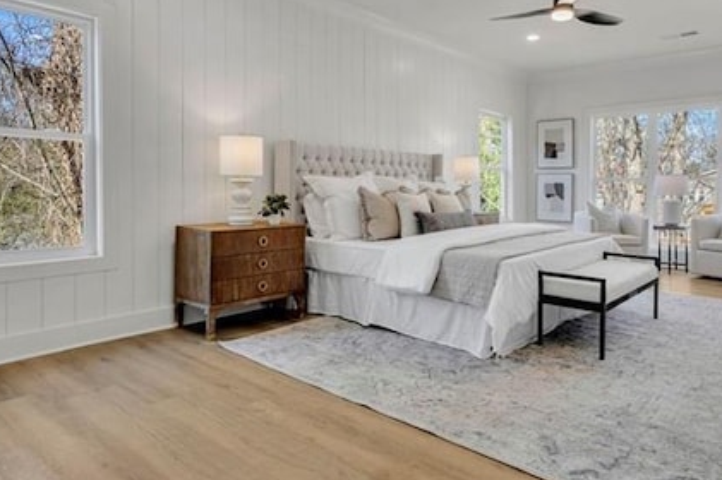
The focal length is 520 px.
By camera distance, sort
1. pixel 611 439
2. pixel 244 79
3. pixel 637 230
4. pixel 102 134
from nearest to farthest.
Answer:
1. pixel 611 439
2. pixel 102 134
3. pixel 244 79
4. pixel 637 230

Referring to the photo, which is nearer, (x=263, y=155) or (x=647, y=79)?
(x=263, y=155)

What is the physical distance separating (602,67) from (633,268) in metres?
4.46

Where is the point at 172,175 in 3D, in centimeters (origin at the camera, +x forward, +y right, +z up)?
(406, -139, 50)

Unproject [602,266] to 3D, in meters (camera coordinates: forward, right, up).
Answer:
(3.80, 1.83, -0.20)

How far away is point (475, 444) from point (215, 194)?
9.71 ft

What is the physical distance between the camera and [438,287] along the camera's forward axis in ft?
11.3

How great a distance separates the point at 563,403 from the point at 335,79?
147 inches

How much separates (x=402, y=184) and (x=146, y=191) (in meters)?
2.25

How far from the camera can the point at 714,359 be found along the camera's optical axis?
3068 millimetres

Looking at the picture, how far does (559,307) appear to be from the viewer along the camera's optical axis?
360 cm

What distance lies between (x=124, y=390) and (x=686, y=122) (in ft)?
22.9

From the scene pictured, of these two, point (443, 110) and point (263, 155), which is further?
point (443, 110)

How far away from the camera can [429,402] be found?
2665 millimetres

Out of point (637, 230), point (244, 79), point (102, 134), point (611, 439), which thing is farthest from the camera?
point (637, 230)

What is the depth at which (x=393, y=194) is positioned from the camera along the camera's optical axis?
465 centimetres

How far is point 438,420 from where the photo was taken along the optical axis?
2.45 meters

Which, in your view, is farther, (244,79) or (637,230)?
(637,230)

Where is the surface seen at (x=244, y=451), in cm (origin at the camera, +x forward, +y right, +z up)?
(228, -46, -85)

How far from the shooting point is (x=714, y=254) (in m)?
5.46

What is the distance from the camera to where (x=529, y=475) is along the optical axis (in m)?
1.98

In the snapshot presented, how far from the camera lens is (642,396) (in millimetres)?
2589

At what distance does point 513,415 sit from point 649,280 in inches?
77.2
